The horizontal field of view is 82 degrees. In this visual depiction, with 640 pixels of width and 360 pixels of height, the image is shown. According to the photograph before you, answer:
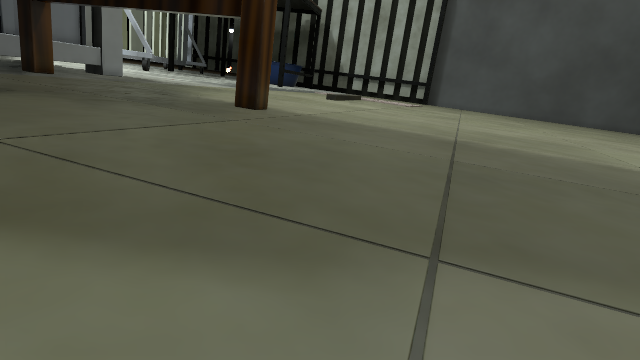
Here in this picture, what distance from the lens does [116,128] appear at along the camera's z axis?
1.157 feet

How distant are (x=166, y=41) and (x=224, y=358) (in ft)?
11.826

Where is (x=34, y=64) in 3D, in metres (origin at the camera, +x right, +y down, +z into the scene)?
(-0.707, -0.286, 0.913)

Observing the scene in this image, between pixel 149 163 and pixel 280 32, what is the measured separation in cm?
387.4

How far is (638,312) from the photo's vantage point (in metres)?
0.139

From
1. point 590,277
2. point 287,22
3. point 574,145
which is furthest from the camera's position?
point 287,22

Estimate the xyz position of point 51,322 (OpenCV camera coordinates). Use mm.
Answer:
(-68, 36, 94)

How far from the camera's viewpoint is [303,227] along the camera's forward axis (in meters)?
0.176

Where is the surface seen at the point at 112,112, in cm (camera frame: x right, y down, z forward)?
(-25.2, -8.2, 44.8)

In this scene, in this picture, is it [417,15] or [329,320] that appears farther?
[417,15]

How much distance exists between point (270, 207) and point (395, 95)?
3.541m

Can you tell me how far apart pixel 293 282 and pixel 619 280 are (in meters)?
0.148

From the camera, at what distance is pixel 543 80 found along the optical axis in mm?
3137

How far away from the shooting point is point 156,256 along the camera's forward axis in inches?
5.19

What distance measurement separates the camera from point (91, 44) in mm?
1173

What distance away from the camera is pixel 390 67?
348.5cm

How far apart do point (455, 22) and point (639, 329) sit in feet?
11.974

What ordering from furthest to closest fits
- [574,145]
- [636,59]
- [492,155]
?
[636,59] → [574,145] → [492,155]

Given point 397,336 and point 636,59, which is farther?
point 636,59

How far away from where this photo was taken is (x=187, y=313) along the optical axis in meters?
0.104

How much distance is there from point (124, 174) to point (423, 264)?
0.579 feet

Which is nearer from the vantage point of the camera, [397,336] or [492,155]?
[397,336]

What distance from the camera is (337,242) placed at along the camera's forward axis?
0.164 meters
